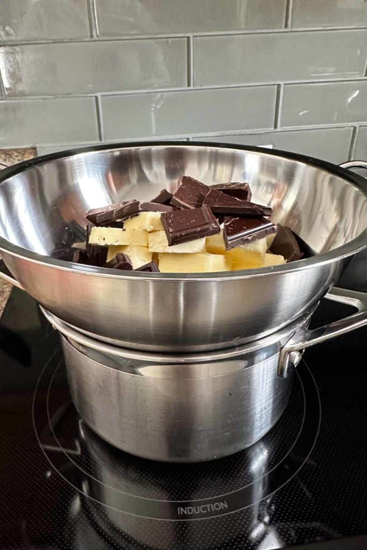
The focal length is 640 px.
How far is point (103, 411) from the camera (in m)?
0.420
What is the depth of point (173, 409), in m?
0.399
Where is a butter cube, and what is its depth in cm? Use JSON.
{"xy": [193, 262], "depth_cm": 42.2}
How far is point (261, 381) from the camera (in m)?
0.410
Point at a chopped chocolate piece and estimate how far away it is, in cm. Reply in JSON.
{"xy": [233, 205], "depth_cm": 46.4}
